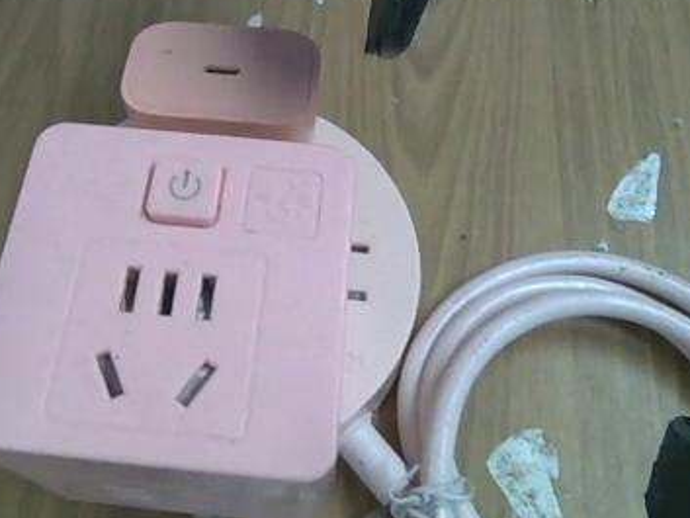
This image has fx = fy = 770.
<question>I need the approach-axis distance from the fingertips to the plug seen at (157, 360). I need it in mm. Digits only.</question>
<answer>26</answer>
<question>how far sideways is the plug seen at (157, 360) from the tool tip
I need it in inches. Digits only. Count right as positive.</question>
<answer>-0.8</answer>
